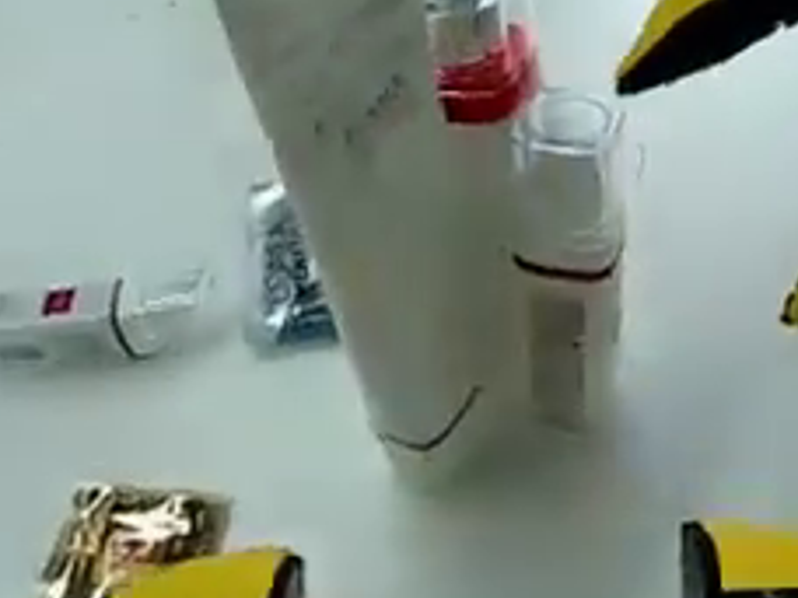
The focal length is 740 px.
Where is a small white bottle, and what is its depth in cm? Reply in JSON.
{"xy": [568, 229], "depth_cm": 19.0}
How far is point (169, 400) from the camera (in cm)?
27.5
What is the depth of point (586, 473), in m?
0.235
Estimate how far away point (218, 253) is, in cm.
34.5
